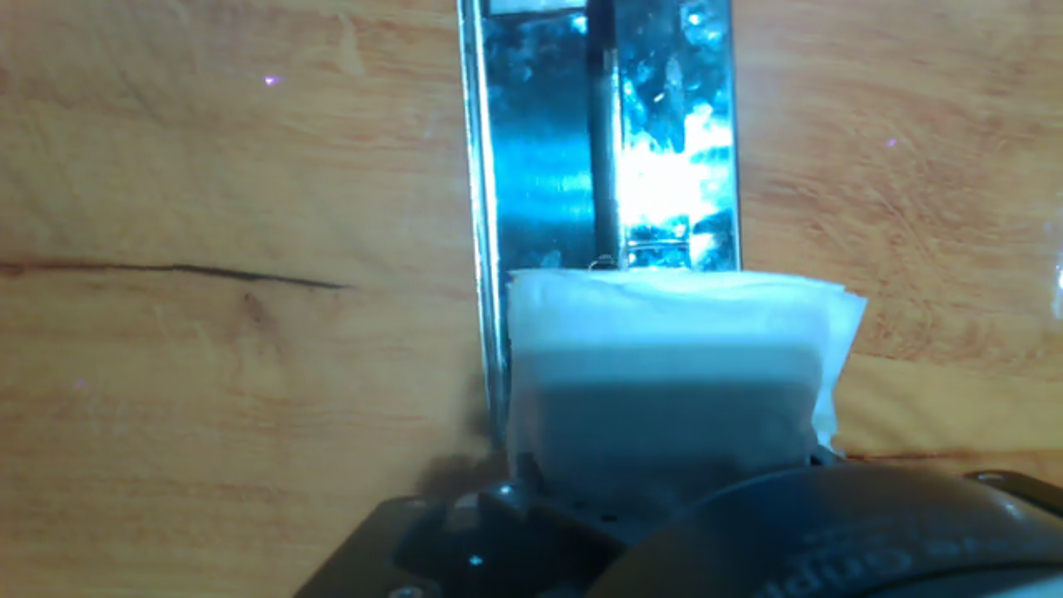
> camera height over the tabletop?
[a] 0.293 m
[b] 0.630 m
a
